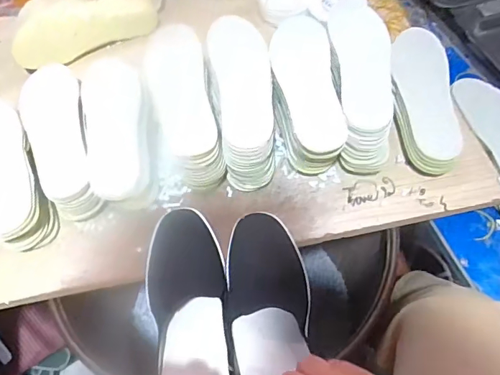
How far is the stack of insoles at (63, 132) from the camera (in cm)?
64.7
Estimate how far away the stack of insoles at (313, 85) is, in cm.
64.3
